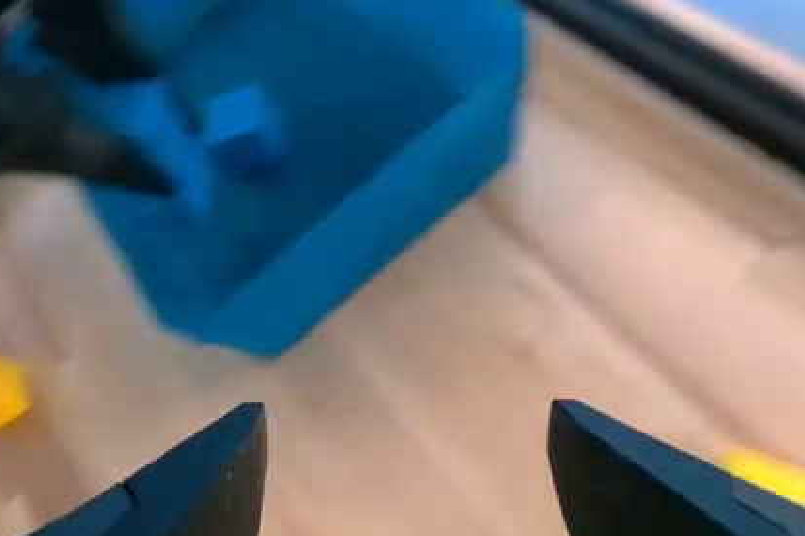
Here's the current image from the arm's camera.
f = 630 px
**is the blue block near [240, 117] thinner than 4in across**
yep

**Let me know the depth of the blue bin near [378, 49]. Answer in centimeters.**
34.5cm

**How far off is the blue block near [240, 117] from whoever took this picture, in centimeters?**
31.9cm

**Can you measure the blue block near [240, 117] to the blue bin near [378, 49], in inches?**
3.5in

